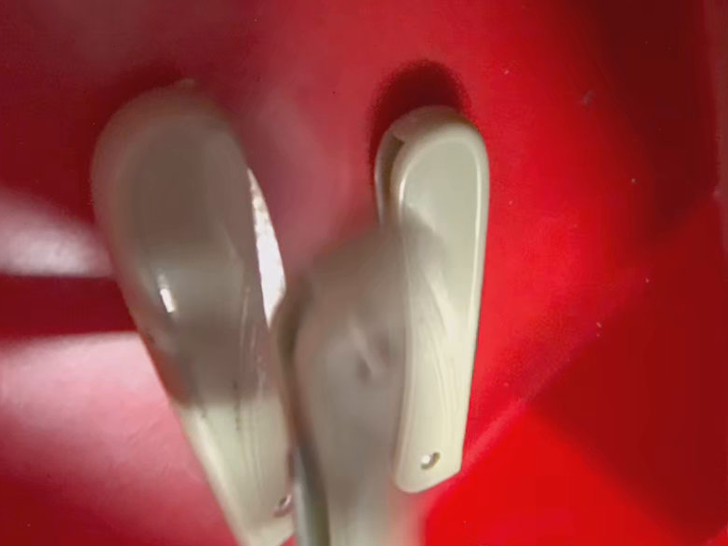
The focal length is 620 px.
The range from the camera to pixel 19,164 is 8 cm.
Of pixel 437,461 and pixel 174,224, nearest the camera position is pixel 174,224.
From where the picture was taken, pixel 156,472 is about 13 cm away.
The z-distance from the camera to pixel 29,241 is 9 cm.
